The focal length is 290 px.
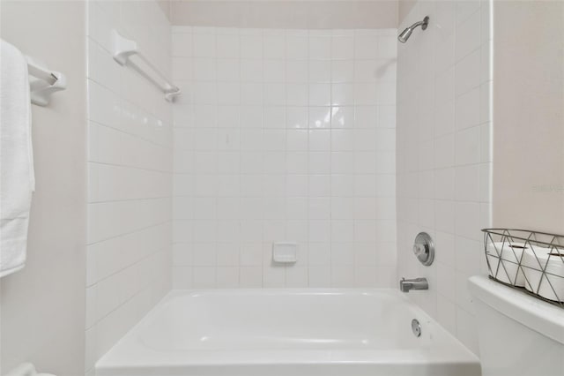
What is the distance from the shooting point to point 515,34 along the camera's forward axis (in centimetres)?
88

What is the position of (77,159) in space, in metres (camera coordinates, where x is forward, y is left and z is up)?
(0.92, 0.64, 0.09)

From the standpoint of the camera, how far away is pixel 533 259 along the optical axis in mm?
662

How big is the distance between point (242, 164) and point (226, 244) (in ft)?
1.61

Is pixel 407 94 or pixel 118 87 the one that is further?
pixel 407 94

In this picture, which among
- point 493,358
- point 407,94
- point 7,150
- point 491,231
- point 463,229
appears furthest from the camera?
point 407,94

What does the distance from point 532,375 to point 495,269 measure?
24 cm

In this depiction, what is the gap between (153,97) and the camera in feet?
4.84

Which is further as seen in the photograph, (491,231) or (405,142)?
(405,142)

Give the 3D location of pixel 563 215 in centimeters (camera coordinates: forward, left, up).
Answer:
(72, -69, -7)

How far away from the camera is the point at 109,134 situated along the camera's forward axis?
109 cm

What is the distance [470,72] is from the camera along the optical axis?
3.54 ft

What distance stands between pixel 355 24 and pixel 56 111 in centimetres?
163

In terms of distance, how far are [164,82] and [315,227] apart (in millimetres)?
1159

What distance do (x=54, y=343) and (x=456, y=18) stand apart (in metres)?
1.75

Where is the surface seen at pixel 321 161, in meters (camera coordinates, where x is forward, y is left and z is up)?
(1.78, -0.24, 0.16)

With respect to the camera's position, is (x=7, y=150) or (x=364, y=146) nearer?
(x=7, y=150)

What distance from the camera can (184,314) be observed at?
5.39ft

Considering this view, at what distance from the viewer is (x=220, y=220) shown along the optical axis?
1771 mm

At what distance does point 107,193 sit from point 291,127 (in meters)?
1.06

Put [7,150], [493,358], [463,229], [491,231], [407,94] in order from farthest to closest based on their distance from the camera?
[407,94]
[463,229]
[491,231]
[493,358]
[7,150]

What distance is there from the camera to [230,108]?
1.76 metres

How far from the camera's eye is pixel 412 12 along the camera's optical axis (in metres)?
1.58
